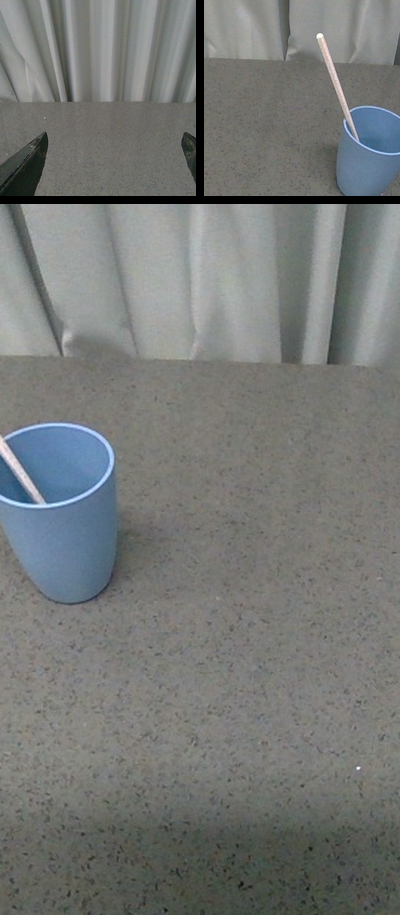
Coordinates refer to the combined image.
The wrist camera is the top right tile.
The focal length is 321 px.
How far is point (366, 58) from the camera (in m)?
0.687
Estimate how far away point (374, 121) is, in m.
0.385
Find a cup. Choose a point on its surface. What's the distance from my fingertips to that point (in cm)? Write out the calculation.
Where the fingertips would meet: at (289, 136), depth: about 10.2 cm
Cup: at (373, 152), depth: about 32.4 cm
Forward = object depth - fingertip depth = 32.4 - 10.2 = 22.2 cm
Right of the fingertips: about 10.9 cm
Down from the fingertips: about 5.7 cm
Distance = sqrt(forward^2 + right^2 + down^2) = sqrt(22.2^2 + 10.9^2 + 5.7^2) = 25.4 cm
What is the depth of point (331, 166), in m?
0.440
